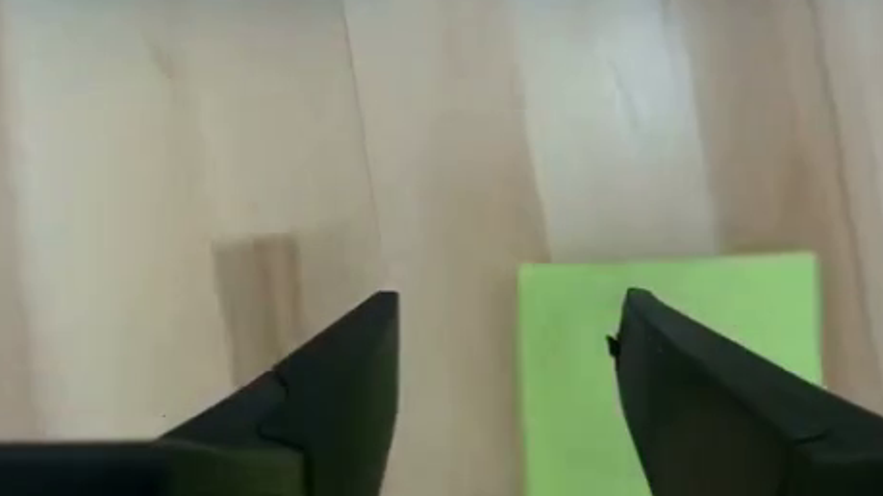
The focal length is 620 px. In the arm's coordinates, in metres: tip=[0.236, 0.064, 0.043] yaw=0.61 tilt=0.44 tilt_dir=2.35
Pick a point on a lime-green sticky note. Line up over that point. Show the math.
Lime-green sticky note: pixel (747, 295)
Going straight down, the gripper lands at: (506, 300)
Gap right in the picture ≈ 0.059 m
Gap up in the picture ≈ 0.002 m
Picture right, in the arm's axes = (cos(yaw), sin(yaw)) = (cos(0.61), sin(0.61)) = (0.820, 0.573)
Picture up, in the arm's axes = (-sin(yaw), cos(yaw)) = (-0.573, 0.820)
Move = gap right × picture right + gap up × picture up = 0.059 × (0.820, 0.573) + 0.002 × (-0.573, 0.820) = (0.047, 0.035) m
Goal = tip + move = (0.236, 0.064) + (0.047, 0.035) = (0.283, 0.099) m
Length of the move = √(0.047² + 0.035²) = 0.059 m
Lined up already (within 0.02 m)? 0.059 ≥ 0.02, so no
